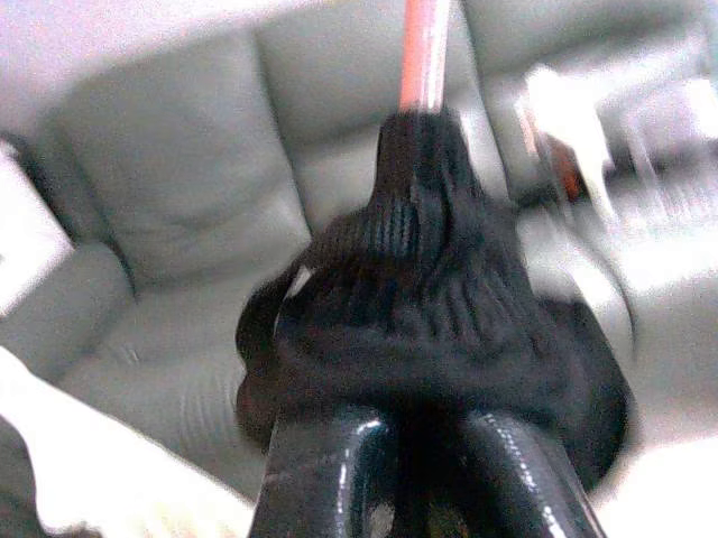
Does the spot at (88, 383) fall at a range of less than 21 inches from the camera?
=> no
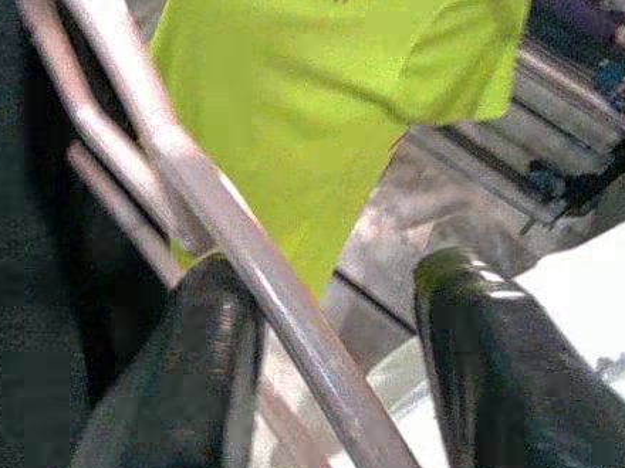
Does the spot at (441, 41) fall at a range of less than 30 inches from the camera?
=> yes
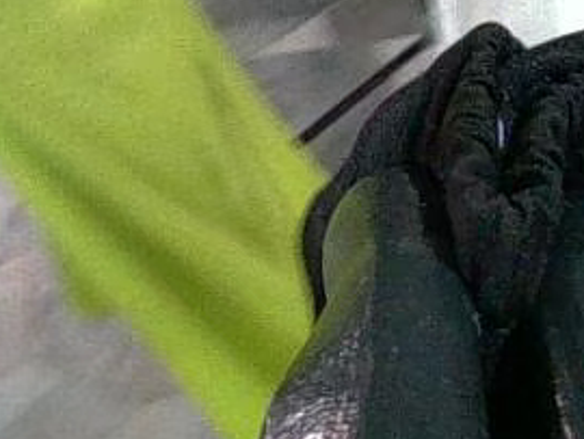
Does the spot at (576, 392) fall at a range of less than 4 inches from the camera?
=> yes
